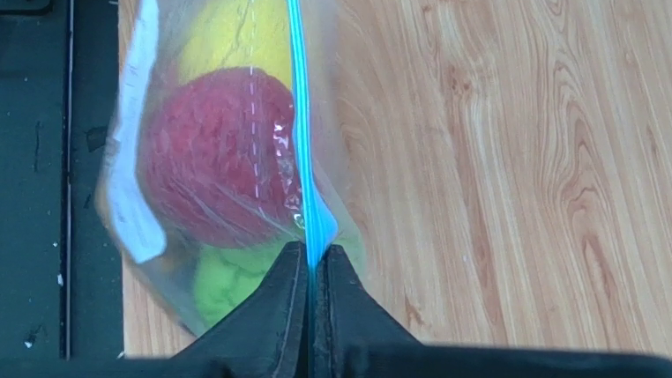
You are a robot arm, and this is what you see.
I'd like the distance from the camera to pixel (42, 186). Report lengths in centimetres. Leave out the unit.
39.1

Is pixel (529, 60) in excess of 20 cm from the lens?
yes

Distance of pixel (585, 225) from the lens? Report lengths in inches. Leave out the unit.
18.4

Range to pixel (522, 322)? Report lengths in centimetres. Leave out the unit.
43.2

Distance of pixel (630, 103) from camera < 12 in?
no

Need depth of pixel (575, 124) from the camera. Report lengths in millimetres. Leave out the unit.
494

